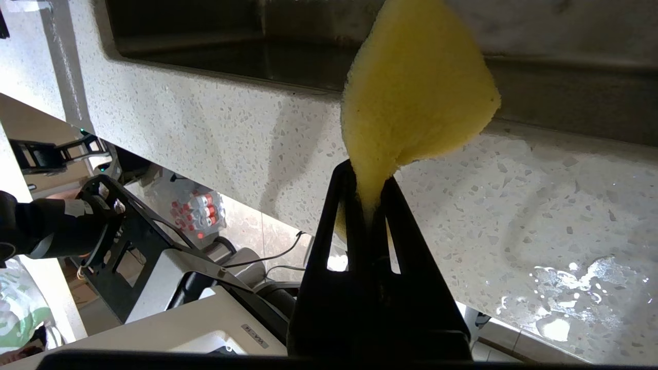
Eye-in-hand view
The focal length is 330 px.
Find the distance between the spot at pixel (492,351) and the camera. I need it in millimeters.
1141 mm
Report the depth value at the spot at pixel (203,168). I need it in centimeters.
30.0 cm
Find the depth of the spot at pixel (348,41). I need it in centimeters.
41.0 cm
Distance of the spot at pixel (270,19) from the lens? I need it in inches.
18.2 in
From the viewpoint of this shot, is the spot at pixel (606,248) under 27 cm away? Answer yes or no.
yes
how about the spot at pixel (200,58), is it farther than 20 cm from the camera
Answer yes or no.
yes
